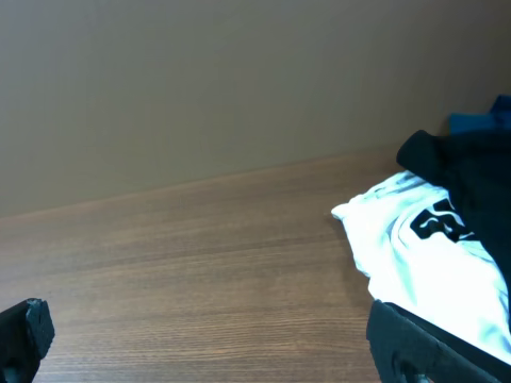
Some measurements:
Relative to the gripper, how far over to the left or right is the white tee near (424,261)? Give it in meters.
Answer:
right: 0.196 meters
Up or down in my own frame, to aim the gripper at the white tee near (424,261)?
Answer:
down
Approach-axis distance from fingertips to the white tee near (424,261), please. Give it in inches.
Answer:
7.4 inches
